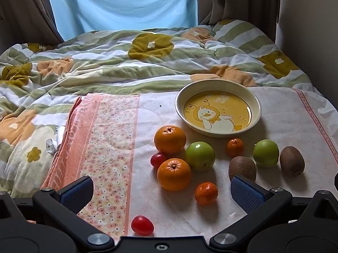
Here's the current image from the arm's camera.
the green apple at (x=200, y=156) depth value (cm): 37
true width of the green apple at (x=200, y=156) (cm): 6
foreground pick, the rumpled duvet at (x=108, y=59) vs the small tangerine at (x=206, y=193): small tangerine
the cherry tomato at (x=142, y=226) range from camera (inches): 12
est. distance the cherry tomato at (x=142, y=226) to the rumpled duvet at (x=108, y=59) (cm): 100
